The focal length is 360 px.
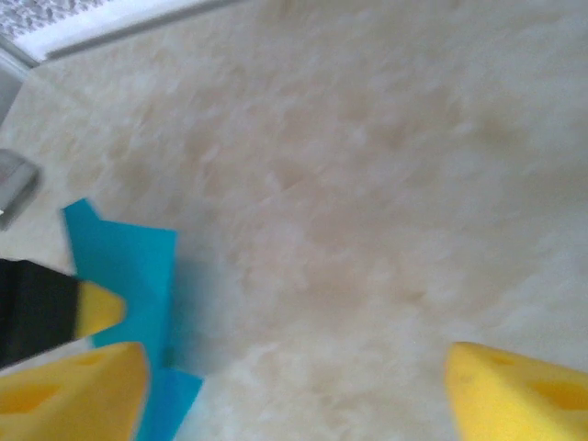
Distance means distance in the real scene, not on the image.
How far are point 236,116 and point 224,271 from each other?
6.63 inches

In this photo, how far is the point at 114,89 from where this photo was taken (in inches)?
20.09

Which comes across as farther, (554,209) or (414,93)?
(414,93)

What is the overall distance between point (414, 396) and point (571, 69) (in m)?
0.25

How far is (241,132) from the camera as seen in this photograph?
36.8 centimetres

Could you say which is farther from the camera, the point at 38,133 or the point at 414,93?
the point at 38,133

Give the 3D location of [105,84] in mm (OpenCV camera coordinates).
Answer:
(-278, -205, 526)

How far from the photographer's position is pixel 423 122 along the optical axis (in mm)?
285

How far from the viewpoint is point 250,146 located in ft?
1.17

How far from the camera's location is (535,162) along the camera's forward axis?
239mm

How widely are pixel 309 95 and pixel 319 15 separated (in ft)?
0.35

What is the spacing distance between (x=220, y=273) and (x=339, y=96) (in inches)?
7.58

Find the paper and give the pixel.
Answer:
[129, 262]

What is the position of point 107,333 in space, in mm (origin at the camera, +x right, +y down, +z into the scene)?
(-131, 76, 252)

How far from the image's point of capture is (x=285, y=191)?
317 mm

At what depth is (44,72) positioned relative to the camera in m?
0.64

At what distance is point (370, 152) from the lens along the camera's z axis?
295mm

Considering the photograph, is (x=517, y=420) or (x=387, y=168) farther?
(x=387, y=168)
